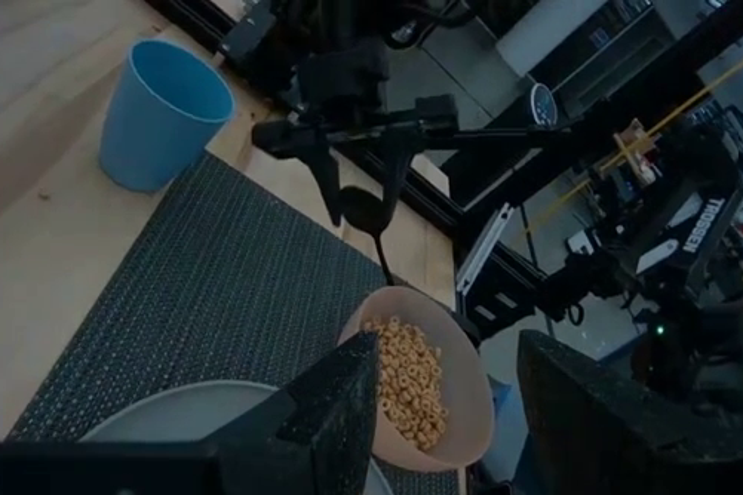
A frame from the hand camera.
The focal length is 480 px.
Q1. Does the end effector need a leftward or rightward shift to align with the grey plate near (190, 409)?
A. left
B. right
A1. A.

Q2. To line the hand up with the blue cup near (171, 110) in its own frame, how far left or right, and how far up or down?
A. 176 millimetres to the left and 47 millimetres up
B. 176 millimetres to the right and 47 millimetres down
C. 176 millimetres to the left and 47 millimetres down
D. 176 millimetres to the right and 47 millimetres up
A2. A.

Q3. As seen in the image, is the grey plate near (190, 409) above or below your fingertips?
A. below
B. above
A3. A.

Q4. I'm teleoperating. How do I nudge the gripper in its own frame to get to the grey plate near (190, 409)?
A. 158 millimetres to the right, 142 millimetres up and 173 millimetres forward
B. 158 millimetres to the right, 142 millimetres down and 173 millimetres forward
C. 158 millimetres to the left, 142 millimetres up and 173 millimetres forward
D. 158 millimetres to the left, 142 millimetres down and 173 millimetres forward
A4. D.

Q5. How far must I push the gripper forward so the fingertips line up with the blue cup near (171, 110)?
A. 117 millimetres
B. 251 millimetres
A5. B.

